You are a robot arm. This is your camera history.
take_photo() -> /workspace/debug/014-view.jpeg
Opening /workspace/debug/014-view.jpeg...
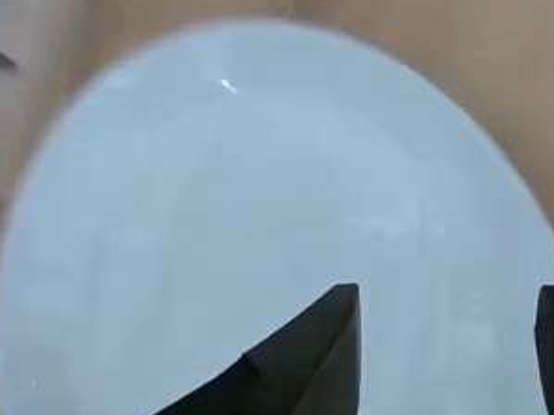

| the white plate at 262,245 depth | 24 centimeters |
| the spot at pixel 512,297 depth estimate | 20 centimeters |
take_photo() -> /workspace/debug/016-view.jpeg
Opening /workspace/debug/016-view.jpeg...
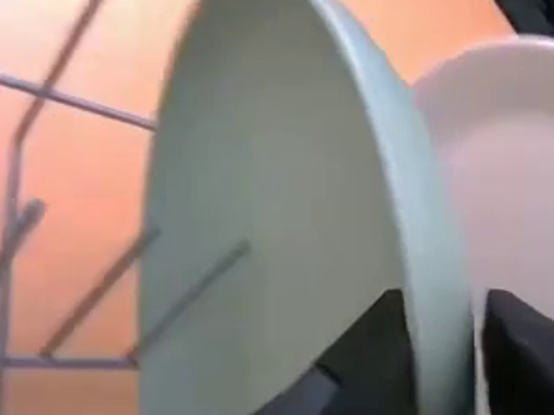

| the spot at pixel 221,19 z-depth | 18 centimeters |
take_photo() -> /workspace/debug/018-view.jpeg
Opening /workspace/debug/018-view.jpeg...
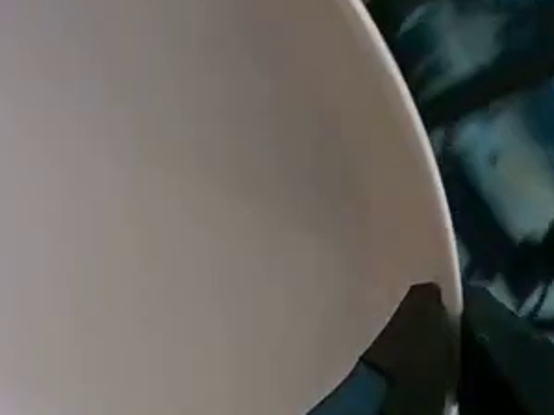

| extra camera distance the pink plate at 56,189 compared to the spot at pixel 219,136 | 2 centimeters |
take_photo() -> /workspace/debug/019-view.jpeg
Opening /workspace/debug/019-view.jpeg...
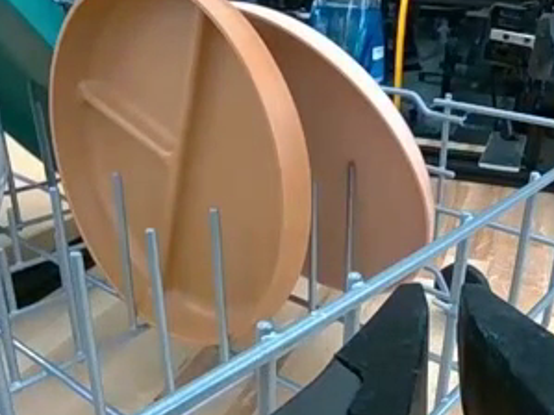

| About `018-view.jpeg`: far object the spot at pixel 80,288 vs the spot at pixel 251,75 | The spot at pixel 80,288 |
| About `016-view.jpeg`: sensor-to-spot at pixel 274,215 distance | 19 centimeters |
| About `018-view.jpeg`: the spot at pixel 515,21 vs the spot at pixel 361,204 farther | The spot at pixel 515,21 |
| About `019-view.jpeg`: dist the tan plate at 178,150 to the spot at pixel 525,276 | 33 centimeters |
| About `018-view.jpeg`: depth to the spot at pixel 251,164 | 14 centimeters |
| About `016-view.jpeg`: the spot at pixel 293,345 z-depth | 18 centimeters |
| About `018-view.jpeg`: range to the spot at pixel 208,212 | 15 centimeters |
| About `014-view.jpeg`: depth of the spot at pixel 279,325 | 24 centimeters |
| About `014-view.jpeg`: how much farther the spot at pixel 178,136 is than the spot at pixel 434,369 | 5 centimeters |
